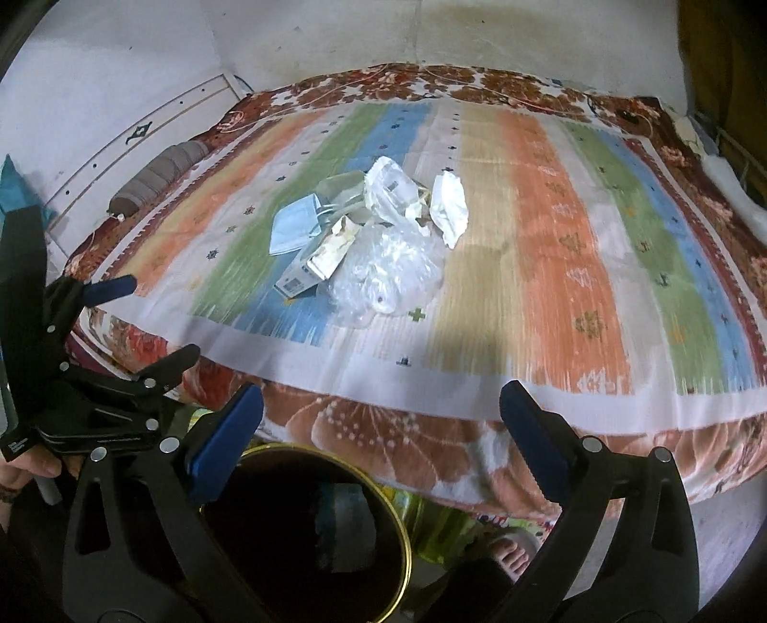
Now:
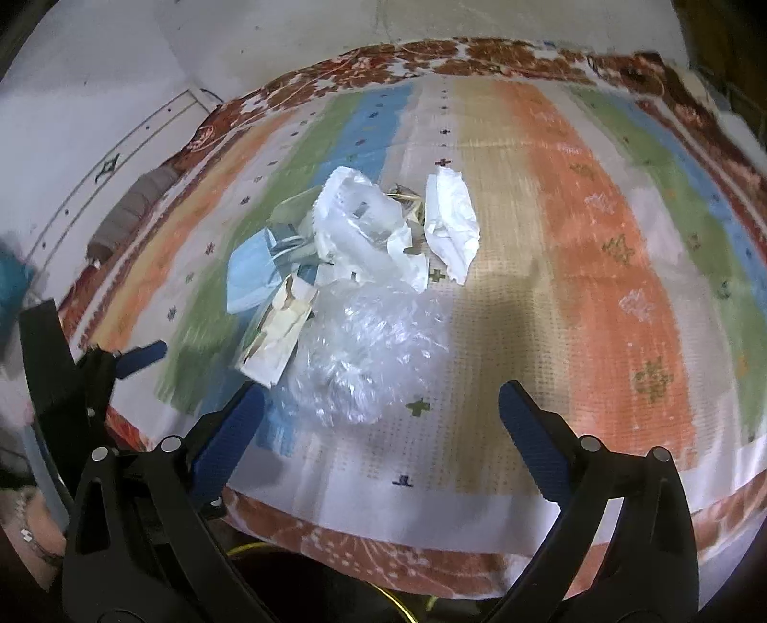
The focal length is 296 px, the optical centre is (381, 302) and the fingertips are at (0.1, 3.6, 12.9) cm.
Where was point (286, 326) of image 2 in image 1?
[338, 245]
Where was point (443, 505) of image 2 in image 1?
[432, 380]
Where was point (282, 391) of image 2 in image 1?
[327, 289]
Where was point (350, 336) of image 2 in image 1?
[383, 250]
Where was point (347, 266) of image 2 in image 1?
[382, 216]
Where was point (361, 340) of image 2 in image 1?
[390, 253]
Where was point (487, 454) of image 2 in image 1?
[464, 345]
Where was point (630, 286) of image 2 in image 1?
[577, 265]
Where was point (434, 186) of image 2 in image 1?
[440, 183]
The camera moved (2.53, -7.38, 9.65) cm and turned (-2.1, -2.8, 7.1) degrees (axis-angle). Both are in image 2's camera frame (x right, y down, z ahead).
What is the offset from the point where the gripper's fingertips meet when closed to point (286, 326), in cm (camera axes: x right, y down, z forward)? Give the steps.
In image 1: (338, 245)
Lens distortion: small
With the camera's turn undone = (338, 245) rotated by (2.1, 2.8, -7.1) degrees = (345, 239)
Shift in y = 239 − 326 = -87 px
Pixels from centre = 239 − 302 = -63 px
Depth = (focal length × move down − pixels from centre × move ahead) / shift = (296 × (-7.38) − (-63) × 9.65) / (-87) = (-2184.48 − (-607.95)) / (-87) = -1576.53 / (-87) = 18.1 cm
Right of the camera ≈ -6.0 cm
Down from the camera ≈ 1.5 cm
Offset = (right, down, depth) − fingertips = (-6.0, 1.5, 18.1) − (0.1, 3.6, 12.9) = (-6.1, -2.1, 5.2) cm
Between the fingers? no
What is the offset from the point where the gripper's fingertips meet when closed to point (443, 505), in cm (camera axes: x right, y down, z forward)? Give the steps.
In image 1: (432, 380)
Lens distortion: too large to triangulate
Depth ≈ 14.6 cm
Right of the camera ≈ 3.8 cm
Down from the camera ≈ 12.4 cm
Offset = (right, down, depth) − fingertips = (3.8, 12.4, 14.6) − (0.1, 3.6, 12.9) = (3.7, 8.8, 1.7) cm
Between the fingers? no
